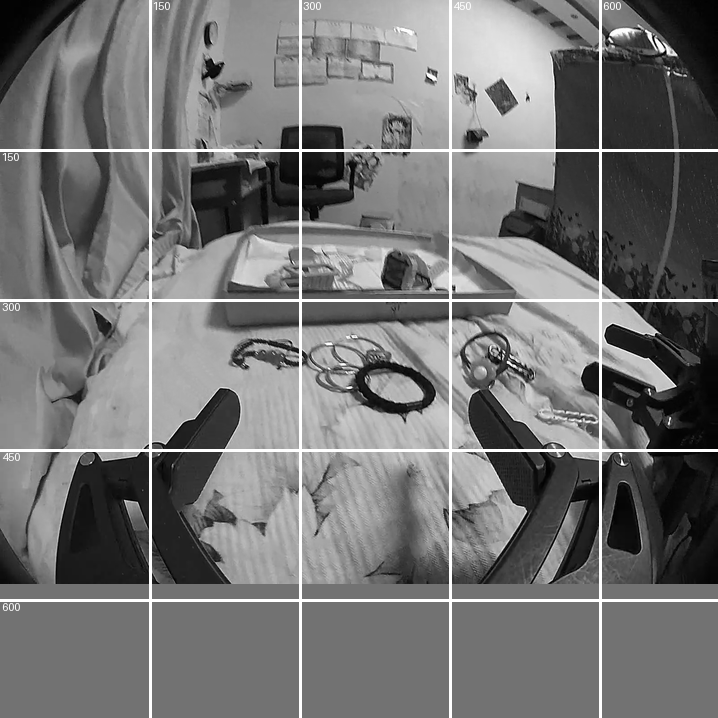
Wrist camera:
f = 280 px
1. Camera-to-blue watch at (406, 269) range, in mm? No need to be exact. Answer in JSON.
{"value_mm": 296}
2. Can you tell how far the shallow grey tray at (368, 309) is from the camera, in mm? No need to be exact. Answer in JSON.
{"value_mm": 263}
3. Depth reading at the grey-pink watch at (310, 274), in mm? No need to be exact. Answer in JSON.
{"value_mm": 272}
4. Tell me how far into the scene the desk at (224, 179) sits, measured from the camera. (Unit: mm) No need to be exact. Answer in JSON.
{"value_mm": 862}
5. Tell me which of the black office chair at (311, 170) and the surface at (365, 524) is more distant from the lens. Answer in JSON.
{"value": "black office chair at (311, 170)"}
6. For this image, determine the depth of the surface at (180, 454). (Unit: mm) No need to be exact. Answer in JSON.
{"value_mm": 60}
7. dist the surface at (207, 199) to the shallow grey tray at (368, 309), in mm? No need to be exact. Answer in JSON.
{"value_mm": 947}
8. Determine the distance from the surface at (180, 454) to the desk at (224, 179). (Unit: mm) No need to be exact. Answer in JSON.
{"value_mm": 1060}
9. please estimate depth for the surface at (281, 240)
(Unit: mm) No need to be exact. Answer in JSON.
{"value_mm": 440}
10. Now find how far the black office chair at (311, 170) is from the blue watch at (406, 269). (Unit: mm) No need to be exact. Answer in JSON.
{"value_mm": 1750}
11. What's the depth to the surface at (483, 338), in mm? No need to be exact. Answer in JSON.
{"value_mm": 268}
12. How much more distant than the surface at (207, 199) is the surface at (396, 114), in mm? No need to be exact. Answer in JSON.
{"value_mm": 906}
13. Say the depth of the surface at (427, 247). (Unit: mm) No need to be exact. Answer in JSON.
{"value_mm": 507}
